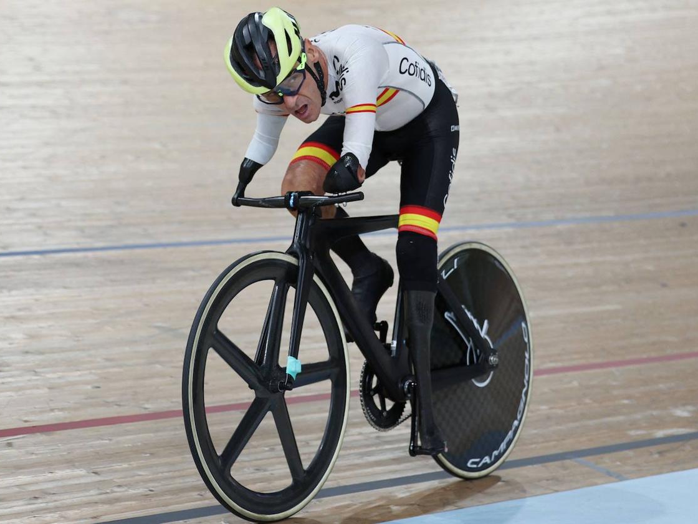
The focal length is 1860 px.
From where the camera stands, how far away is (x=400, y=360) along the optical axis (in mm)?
5020

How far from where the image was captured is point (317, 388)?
6.85m

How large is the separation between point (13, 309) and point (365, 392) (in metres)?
3.76

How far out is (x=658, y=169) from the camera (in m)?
14.1

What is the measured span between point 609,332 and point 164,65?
26.6 ft

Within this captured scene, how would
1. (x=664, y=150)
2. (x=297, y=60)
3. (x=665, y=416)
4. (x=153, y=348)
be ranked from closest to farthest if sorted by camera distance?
1. (x=297, y=60)
2. (x=665, y=416)
3. (x=153, y=348)
4. (x=664, y=150)

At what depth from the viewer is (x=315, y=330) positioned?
26.2 ft

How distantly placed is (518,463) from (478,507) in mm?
701

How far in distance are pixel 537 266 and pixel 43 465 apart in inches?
203

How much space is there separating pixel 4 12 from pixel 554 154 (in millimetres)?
5137

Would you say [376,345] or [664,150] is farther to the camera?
[664,150]

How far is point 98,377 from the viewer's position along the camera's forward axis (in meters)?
6.86

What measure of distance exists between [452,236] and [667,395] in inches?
177

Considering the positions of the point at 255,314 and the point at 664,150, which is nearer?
the point at 255,314

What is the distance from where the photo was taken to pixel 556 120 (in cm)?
1535

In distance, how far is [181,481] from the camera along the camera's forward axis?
520 centimetres

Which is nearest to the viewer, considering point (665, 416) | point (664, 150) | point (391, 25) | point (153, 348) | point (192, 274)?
point (665, 416)

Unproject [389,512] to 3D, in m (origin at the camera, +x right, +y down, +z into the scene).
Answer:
(0.11, 0.65, 4.82)

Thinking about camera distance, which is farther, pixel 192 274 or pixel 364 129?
pixel 192 274

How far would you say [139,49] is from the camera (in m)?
15.9

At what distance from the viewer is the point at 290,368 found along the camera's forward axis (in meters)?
4.41

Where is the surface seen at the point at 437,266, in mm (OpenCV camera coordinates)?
(238, 11, 5016)

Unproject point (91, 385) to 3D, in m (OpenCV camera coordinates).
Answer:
(-0.93, 0.44, 6.69)
